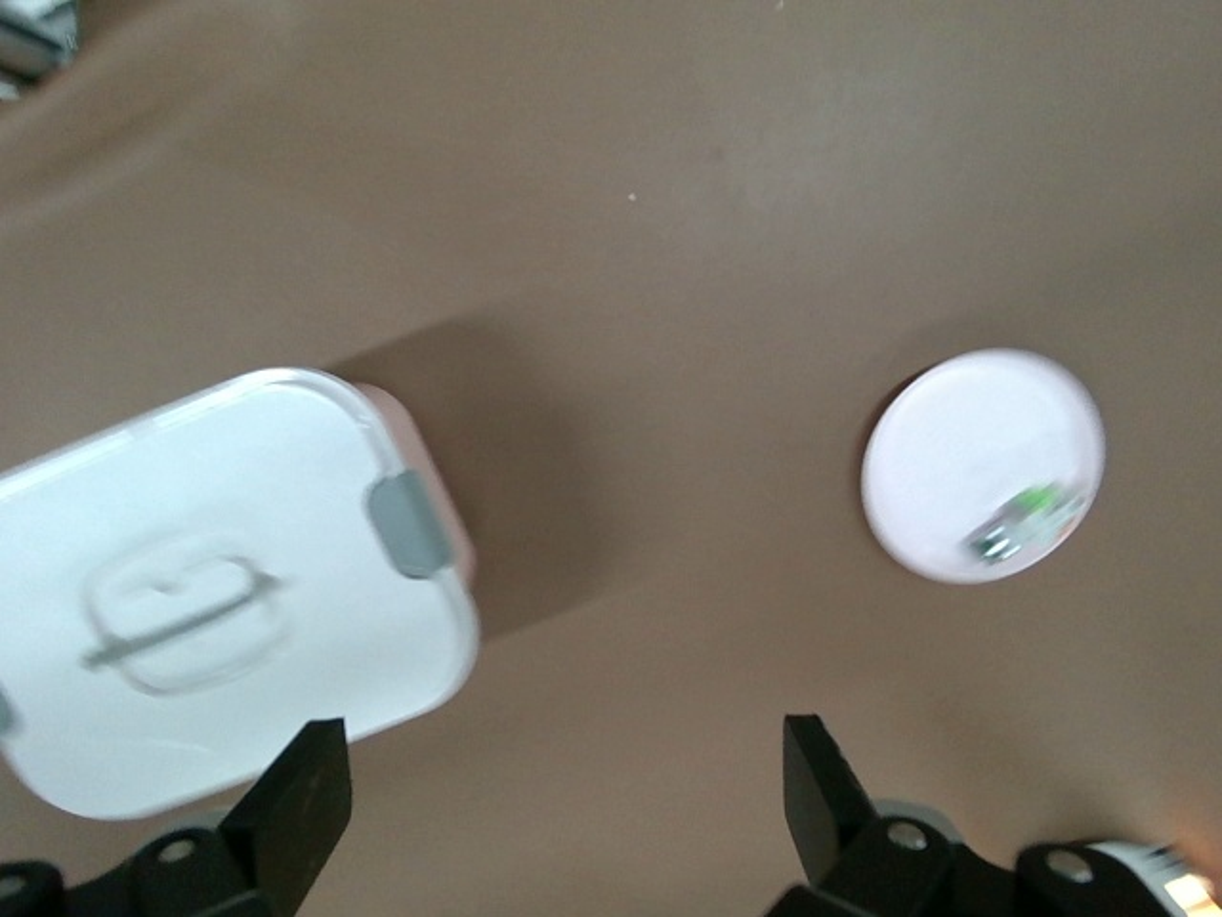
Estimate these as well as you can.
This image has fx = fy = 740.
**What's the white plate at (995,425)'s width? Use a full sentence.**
The real-world width of the white plate at (995,425) is close to 0.187 m.

